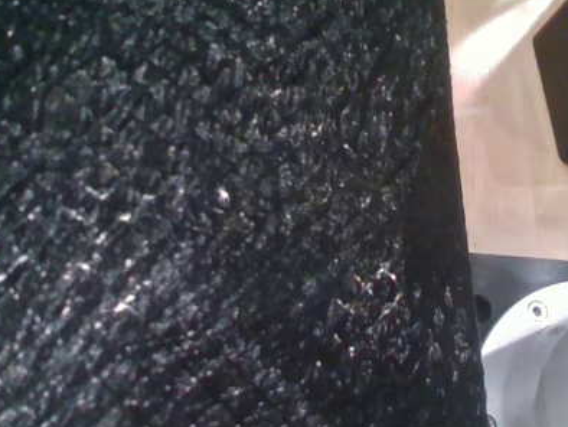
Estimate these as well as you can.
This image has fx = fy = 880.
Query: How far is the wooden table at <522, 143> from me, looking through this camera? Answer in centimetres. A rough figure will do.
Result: About 40 centimetres
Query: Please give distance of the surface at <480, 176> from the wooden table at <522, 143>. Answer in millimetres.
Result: About 29 millimetres
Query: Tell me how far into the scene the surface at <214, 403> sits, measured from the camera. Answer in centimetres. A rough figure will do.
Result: About 23 centimetres
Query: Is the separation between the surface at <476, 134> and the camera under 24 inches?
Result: Yes
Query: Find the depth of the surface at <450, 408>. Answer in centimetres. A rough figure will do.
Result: About 25 centimetres
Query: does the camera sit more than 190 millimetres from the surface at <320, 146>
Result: Yes
